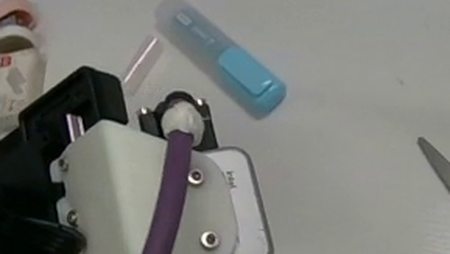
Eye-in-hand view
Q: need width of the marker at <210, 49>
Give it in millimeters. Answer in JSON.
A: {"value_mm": 27}
